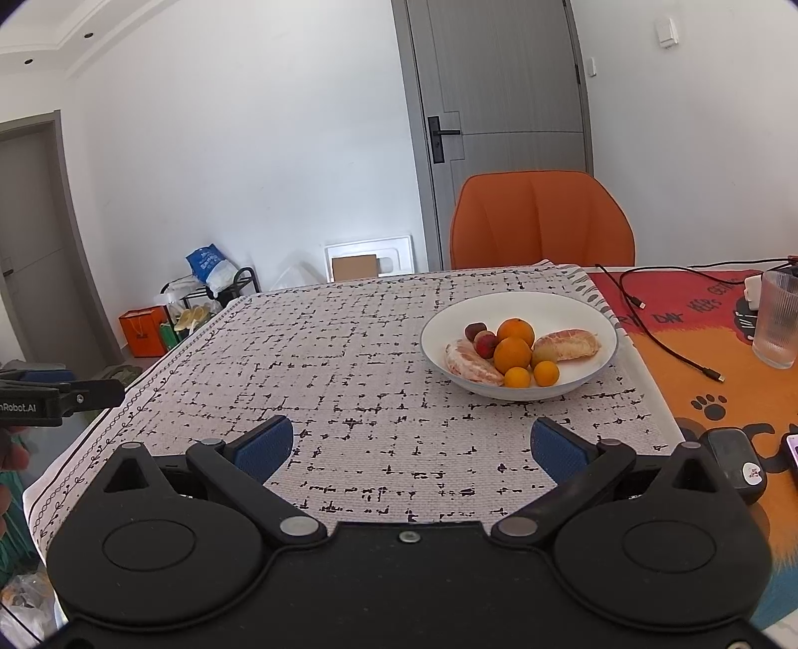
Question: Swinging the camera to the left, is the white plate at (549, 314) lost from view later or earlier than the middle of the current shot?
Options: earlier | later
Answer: earlier

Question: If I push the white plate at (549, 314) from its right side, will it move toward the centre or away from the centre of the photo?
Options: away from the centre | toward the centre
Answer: toward the centre

